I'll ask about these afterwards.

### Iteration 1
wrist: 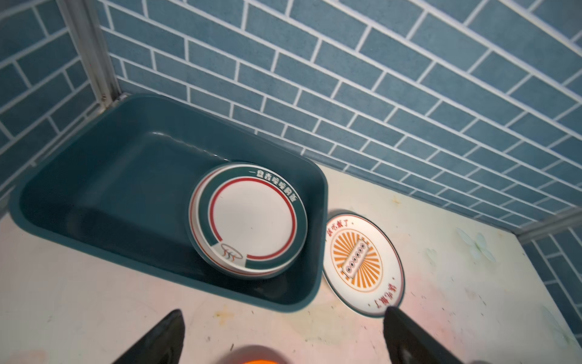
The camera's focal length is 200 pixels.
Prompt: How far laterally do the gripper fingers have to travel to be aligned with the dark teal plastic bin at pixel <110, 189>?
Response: 10.1 in to the left

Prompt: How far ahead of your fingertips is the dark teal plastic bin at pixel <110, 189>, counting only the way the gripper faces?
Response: approx. 8.8 in

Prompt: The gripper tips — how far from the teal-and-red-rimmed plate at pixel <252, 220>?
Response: approx. 9.6 in


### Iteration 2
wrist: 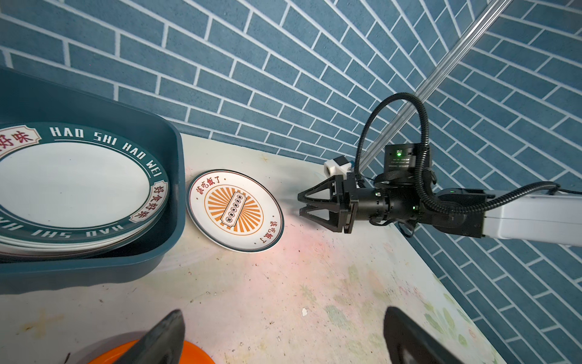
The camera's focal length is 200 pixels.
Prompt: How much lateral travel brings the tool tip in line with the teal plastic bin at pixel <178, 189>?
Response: 5.2 in to the left


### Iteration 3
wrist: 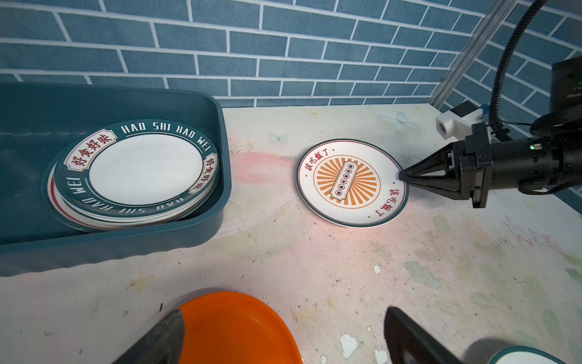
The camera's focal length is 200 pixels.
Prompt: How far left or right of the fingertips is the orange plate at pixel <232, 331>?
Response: 1.9 in to the left


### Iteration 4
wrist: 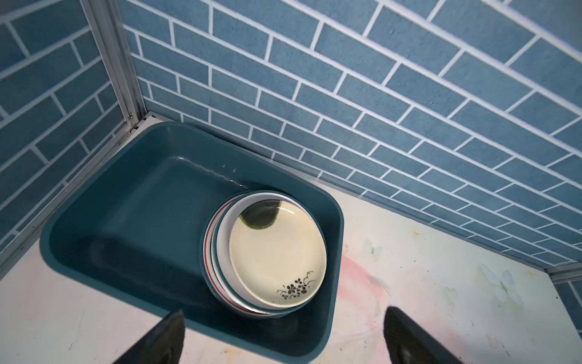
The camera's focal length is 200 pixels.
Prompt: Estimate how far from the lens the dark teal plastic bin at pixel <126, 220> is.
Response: approx. 12.4 in

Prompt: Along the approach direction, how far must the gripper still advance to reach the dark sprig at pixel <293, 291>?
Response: approx. 5.8 in


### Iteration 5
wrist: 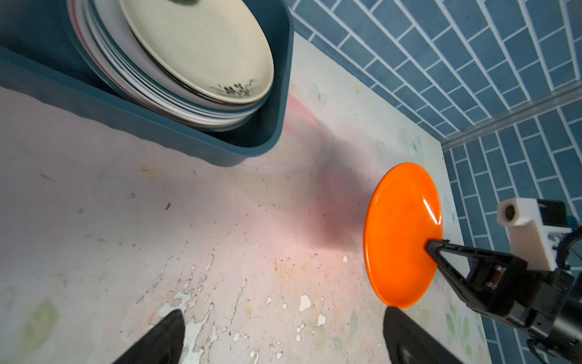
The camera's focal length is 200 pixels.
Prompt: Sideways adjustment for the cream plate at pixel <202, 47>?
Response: 3.4 in to the left

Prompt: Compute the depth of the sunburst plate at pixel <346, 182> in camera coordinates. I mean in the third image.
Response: approx. 13.6 in

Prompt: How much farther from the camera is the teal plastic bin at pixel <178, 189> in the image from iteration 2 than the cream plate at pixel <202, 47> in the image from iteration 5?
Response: 1.4 in

